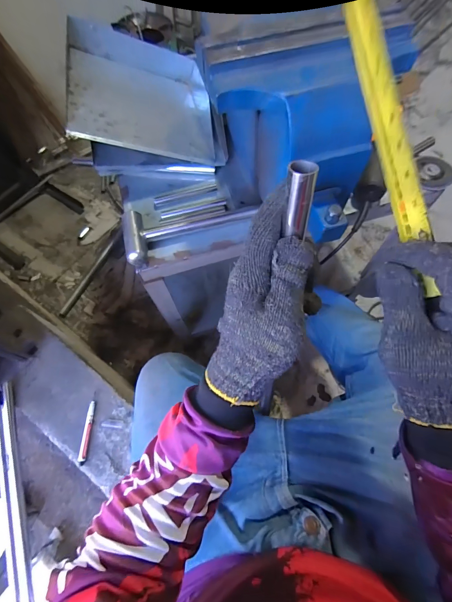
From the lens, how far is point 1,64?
102.3 cm

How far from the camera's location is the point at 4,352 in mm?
570

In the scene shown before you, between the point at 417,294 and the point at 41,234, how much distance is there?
4.406ft

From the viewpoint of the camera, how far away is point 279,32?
0.364 meters

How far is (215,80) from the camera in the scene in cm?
35.2

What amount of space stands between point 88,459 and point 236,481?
299 millimetres

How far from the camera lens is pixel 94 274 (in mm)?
1131

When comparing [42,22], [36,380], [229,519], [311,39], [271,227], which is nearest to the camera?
[271,227]

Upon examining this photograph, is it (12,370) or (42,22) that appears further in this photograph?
(42,22)

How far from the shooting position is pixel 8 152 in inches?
46.73

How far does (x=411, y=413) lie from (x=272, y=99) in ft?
1.167

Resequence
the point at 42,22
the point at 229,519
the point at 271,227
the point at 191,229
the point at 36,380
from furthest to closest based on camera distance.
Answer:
the point at 42,22 → the point at 36,380 → the point at 191,229 → the point at 229,519 → the point at 271,227

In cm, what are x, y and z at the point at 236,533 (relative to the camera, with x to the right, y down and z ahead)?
(1.3, 29.9, 39.2)

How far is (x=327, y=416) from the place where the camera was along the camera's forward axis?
0.464 metres

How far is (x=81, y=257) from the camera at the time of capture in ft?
3.820

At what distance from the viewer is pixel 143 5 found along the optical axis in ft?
3.846

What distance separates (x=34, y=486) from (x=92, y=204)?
1.014 m

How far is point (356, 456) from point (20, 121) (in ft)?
4.974

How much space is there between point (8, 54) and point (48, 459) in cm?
126.7

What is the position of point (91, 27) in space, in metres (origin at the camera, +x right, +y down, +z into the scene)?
(-0.258, -0.524, 0.585)

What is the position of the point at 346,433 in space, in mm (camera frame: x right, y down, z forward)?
(174, 192, 442)

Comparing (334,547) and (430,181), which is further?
(430,181)

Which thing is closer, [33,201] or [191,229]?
[191,229]
